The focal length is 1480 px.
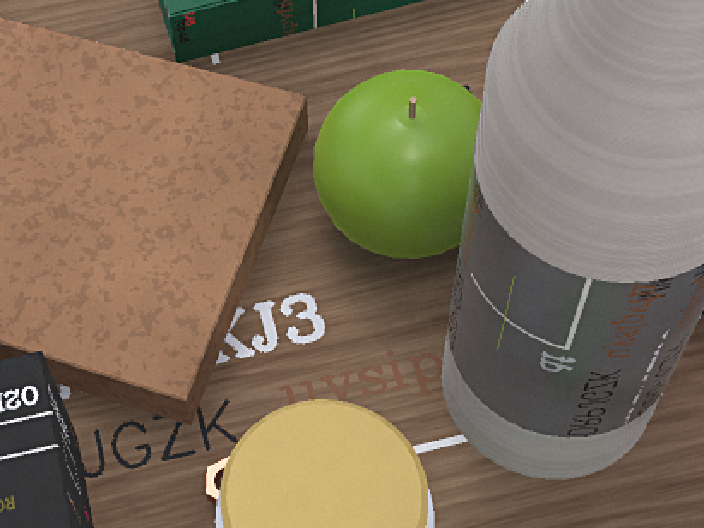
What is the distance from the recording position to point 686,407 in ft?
1.788

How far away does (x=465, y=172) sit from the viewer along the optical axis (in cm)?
52.6

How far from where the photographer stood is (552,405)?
47.5cm

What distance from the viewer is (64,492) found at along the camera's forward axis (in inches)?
17.58

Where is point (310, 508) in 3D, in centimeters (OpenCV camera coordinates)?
(-1.1, 6.7, 41.1)

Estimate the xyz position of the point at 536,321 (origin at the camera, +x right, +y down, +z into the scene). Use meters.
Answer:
(0.053, 0.016, 0.431)

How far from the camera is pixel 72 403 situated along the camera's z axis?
21.35 inches

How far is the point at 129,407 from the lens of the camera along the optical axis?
21.34 inches

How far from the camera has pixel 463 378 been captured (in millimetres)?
505

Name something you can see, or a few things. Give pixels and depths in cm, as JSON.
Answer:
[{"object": "box", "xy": [69, 210], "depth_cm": 55.3}]

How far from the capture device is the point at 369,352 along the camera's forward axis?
554 millimetres
